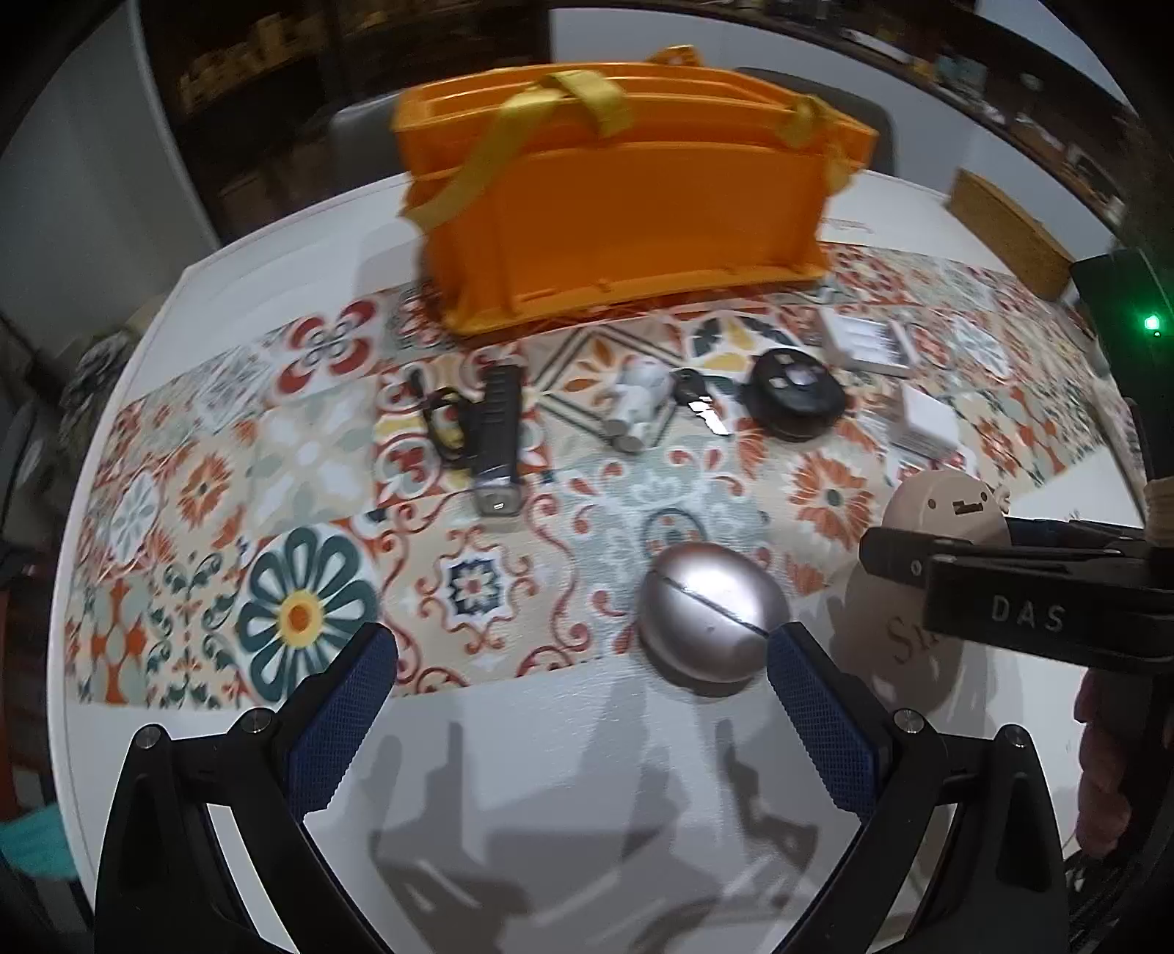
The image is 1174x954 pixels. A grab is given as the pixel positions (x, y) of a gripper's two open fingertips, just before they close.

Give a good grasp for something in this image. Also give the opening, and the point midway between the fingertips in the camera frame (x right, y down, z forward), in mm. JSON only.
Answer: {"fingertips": [[411, 452], [547, 444]], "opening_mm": 70, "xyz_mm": [-52, -25, 217]}

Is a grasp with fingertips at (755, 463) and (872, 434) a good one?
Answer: No

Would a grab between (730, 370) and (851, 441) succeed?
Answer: Yes

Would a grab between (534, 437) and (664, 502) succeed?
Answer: No

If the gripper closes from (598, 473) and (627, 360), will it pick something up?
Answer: Yes

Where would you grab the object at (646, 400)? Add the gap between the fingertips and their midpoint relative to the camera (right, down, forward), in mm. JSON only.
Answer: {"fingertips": [[592, 399], [675, 428]], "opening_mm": 46, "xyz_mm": [26, -44, 228]}

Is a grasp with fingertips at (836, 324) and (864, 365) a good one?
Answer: No

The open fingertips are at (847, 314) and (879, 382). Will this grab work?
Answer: Yes

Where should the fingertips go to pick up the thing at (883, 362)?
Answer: [[850, 313], [887, 386]]

